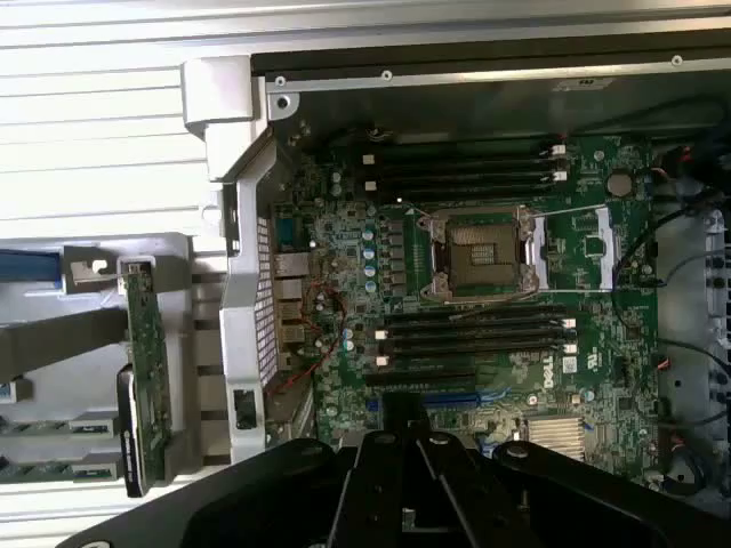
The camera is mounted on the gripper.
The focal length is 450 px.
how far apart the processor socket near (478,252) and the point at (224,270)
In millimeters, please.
About 213 mm
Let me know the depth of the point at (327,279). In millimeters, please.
About 364 mm
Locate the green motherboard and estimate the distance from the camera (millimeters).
(343,264), 364 mm
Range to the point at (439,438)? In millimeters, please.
About 111 mm
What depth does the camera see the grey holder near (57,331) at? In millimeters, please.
About 297 mm
